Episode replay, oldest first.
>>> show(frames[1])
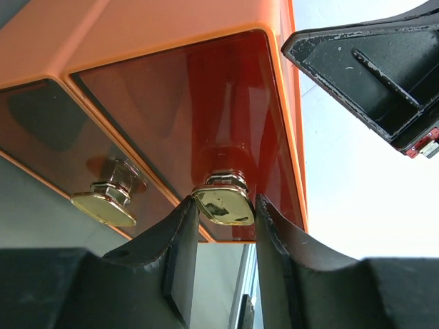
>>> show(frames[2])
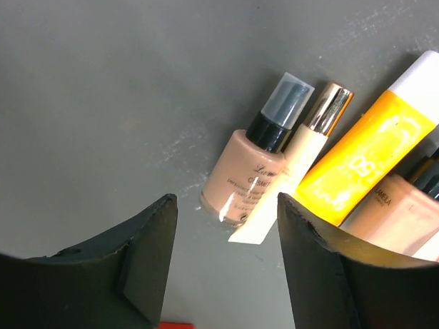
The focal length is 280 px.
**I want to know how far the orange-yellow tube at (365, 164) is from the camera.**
~0.168 m

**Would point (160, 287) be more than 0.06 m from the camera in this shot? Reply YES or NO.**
YES

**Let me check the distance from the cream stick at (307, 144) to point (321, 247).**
~0.100 m

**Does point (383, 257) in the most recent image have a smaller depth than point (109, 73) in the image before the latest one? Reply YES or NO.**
YES

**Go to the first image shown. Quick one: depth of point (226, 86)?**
~0.092 m

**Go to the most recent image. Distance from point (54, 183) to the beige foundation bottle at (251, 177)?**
~0.161 m

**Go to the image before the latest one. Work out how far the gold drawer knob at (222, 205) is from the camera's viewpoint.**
~0.135 m

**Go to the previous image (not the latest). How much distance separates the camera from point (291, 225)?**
~0.098 m

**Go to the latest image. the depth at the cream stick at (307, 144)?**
~0.169 m

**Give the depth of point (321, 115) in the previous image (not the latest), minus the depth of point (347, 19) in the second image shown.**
0.367 m

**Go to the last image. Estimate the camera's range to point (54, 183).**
~0.224 m

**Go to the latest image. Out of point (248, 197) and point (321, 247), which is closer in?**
Point (321, 247)

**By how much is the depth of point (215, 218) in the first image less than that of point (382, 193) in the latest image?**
0.031 m

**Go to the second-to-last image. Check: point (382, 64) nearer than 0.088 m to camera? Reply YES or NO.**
NO

